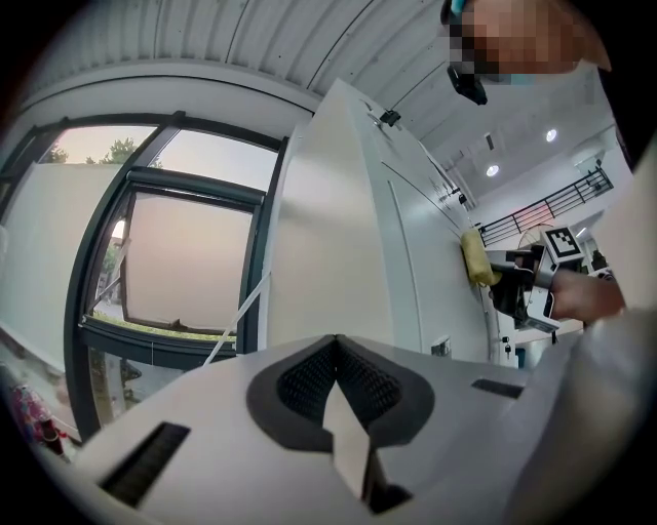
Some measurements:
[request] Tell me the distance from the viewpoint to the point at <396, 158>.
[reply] ~7.4 inches
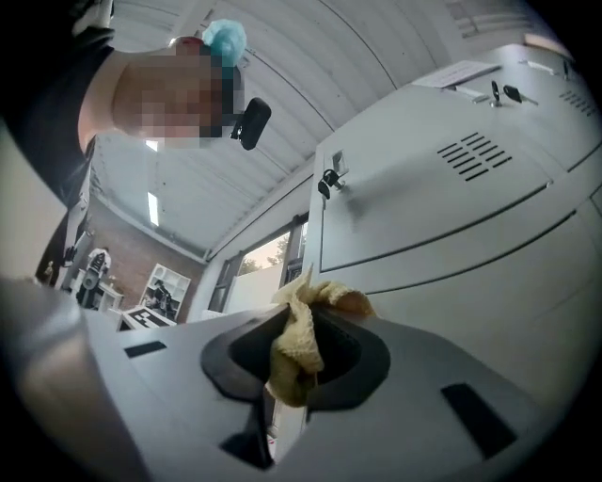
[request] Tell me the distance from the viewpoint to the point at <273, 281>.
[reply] ~66.5 inches
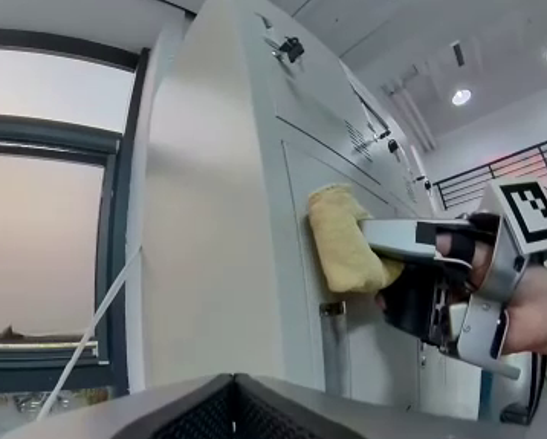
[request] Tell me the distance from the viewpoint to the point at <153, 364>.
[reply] ~12.5 inches
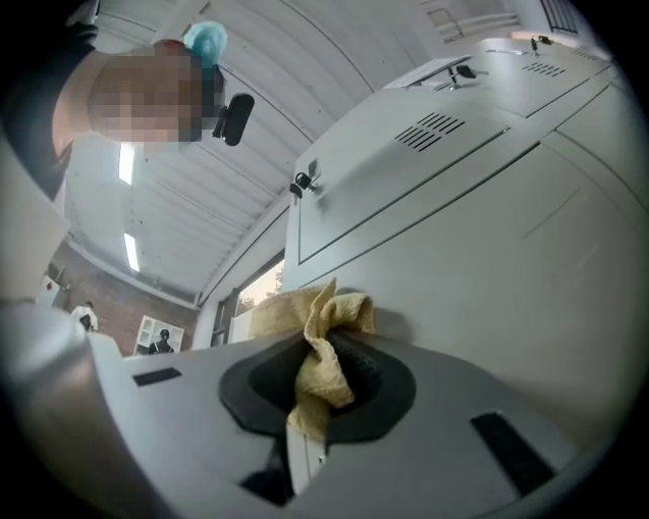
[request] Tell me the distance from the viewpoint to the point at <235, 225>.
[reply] ~76.2 inches
